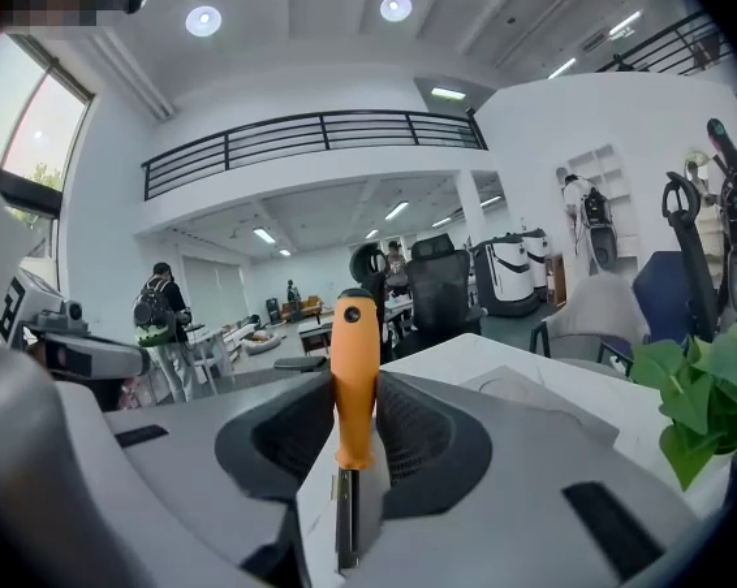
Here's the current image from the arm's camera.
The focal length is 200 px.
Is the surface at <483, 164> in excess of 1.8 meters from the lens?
yes
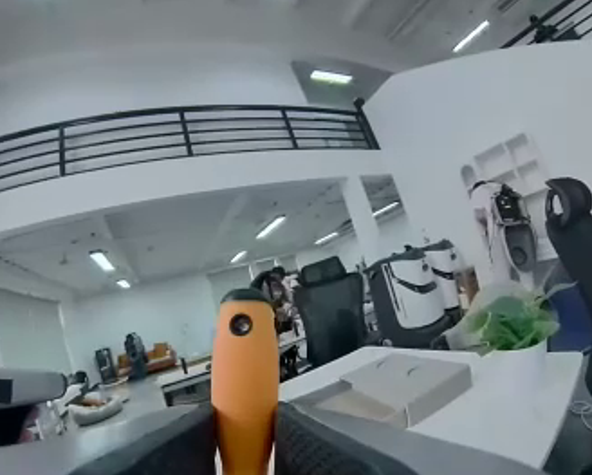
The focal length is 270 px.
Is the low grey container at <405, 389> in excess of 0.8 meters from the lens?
no
